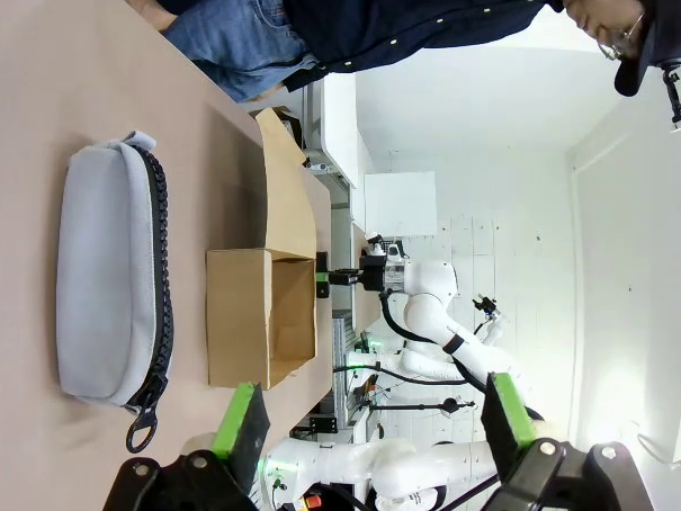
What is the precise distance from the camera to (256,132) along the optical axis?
2.238 feet

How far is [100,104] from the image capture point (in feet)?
1.052

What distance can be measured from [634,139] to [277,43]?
2505 millimetres

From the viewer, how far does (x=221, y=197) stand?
0.561 meters

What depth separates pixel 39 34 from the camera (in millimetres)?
231

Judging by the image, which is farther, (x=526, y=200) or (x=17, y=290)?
(x=526, y=200)

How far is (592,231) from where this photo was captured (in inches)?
113.53

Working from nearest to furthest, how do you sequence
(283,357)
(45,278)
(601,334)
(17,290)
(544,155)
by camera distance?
(17,290)
(45,278)
(283,357)
(601,334)
(544,155)

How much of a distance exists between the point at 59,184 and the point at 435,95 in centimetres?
254.9

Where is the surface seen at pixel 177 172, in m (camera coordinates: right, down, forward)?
(-0.194, -0.099, 0.454)

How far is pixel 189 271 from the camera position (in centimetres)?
48.2

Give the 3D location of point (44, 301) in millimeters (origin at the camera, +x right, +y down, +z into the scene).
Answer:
(-234, 35, 262)

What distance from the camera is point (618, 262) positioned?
8.001 ft

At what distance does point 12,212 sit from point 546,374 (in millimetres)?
3753

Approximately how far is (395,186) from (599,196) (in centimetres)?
174.1

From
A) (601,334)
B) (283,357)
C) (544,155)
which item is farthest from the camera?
(544,155)

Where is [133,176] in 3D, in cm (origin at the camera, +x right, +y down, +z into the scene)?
(-15.6, -6.0, 27.7)

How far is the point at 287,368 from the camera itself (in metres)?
0.633

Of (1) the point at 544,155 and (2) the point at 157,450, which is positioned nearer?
(2) the point at 157,450

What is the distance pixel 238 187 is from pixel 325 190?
1.770 feet

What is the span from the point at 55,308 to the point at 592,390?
11.712ft

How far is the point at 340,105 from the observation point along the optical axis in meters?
1.389

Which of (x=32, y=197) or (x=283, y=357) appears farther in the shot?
(x=283, y=357)
